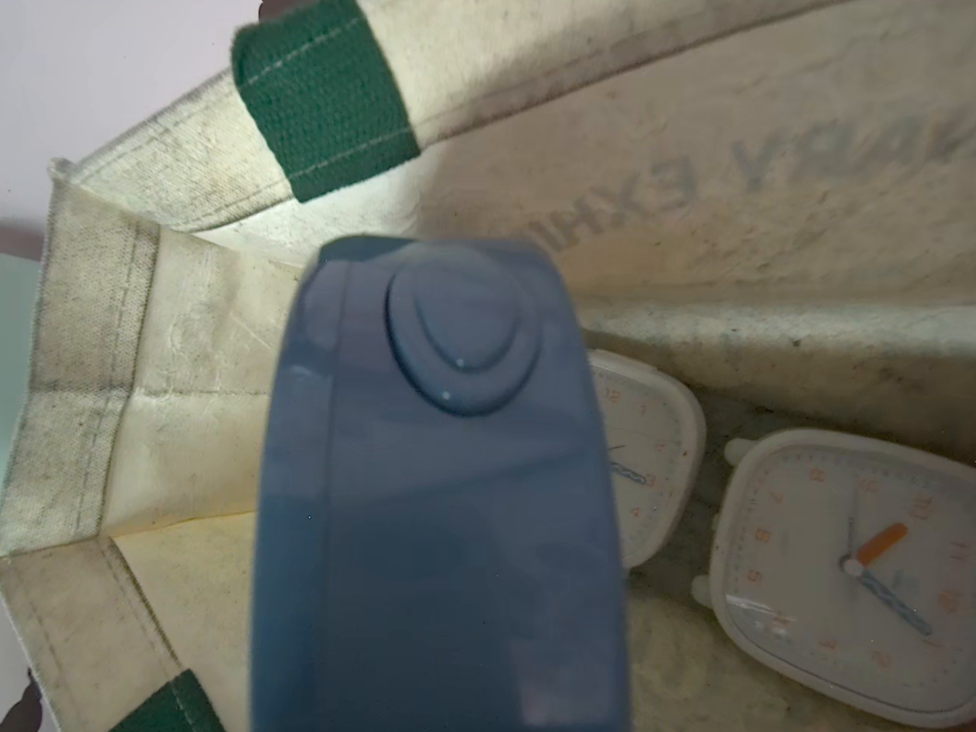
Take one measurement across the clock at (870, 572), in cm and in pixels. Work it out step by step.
Physical span ≈ 9.1 cm
Opposite edges: (828, 695), (913, 449)
Span in the image = √((913 − 828)² + (695 − 449)²) = 260 px
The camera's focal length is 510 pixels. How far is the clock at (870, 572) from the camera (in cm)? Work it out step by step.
Distance from the camera = focal length × physical span ÷ span in the image = 510 × 9.1 ÷ 260 = 17.9 cm
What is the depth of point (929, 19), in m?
0.074
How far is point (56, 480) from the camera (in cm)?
17.1
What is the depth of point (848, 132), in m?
0.093
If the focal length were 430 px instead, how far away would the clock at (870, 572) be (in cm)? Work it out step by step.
Distance from the camera = focal length × physical span ÷ span in the image = 430 × 9.1 ÷ 260 = 15.1 cm
